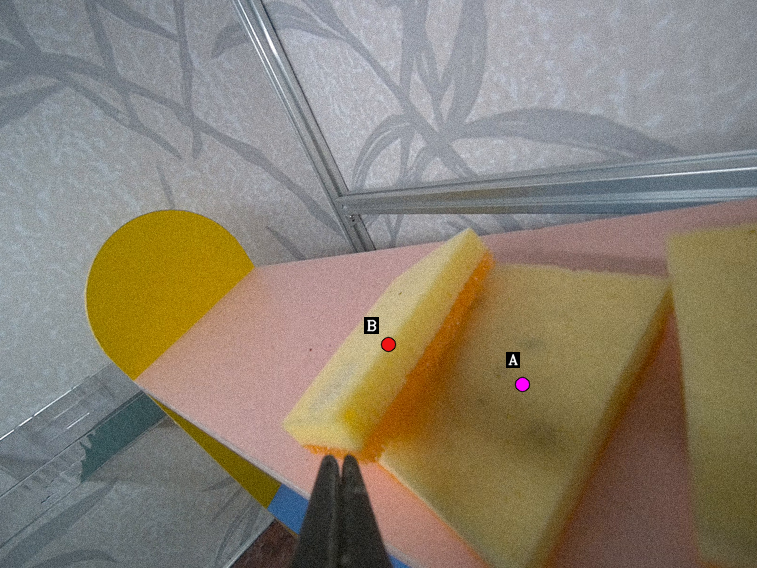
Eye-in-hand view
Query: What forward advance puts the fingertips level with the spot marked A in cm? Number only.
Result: 2.7
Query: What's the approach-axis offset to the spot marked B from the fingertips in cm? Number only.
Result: 4.4
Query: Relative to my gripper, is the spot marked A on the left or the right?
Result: right
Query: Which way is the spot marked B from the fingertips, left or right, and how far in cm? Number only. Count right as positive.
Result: 2.3
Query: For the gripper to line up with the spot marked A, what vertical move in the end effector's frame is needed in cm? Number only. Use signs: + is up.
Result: 0.5
